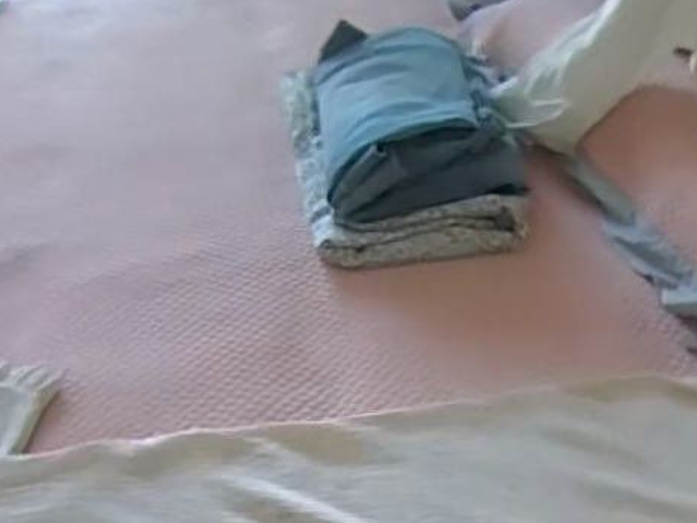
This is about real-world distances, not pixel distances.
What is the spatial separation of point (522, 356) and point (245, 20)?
740 mm

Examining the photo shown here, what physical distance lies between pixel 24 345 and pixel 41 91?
1.729ft

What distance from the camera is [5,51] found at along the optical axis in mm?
1223

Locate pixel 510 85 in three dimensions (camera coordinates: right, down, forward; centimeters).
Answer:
(16.7, -18.2, 88.3)

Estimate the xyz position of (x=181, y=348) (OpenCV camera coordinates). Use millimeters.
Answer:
(-138, 72, 699)

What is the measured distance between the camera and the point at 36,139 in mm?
1021

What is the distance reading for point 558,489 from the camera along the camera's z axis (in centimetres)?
56.9

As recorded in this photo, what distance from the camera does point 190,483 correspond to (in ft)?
1.892

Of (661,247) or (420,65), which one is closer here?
(661,247)

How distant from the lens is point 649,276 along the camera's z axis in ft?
2.380

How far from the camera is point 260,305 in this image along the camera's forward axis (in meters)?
0.741

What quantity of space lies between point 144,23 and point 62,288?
0.616m

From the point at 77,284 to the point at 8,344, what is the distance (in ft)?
0.276

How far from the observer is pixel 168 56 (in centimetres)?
116.4

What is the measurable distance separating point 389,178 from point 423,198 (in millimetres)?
36

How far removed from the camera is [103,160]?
94.3 cm

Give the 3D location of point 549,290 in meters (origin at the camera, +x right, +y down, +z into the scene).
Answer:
(0.173, 0.025, 0.734)

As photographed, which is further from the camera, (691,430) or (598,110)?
(598,110)

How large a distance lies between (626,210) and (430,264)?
0.186 meters

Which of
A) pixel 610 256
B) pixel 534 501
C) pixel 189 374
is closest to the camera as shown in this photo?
pixel 534 501

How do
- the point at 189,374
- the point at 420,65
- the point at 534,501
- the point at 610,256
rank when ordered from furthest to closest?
the point at 420,65, the point at 610,256, the point at 189,374, the point at 534,501

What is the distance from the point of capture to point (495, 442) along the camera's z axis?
60.1 cm
